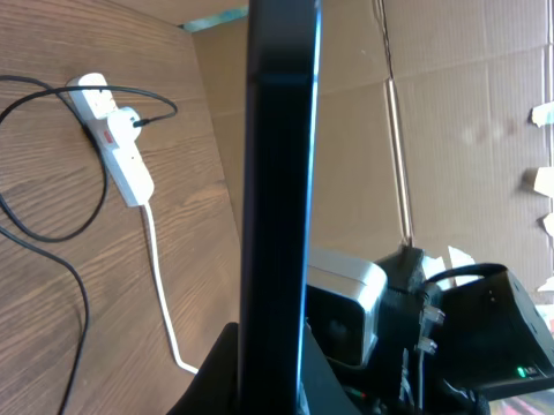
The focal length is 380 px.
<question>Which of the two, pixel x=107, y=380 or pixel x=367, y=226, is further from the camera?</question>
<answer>pixel x=367, y=226</answer>
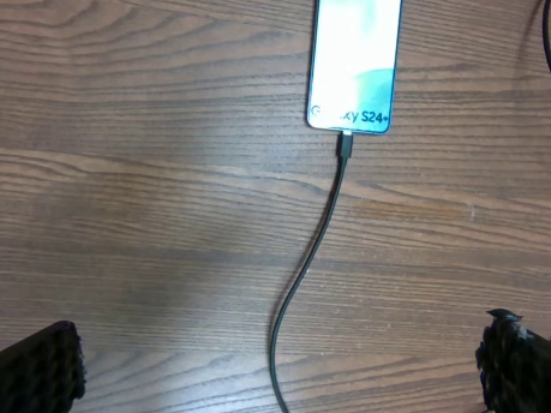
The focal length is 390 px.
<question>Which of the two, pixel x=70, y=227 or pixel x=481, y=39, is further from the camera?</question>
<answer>pixel x=481, y=39</answer>
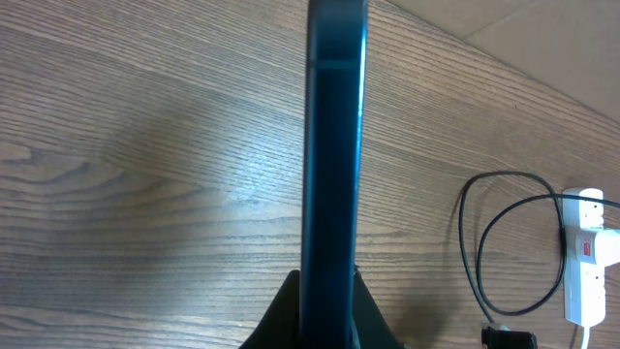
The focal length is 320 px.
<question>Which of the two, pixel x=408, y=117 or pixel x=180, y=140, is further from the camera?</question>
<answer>pixel x=408, y=117</answer>
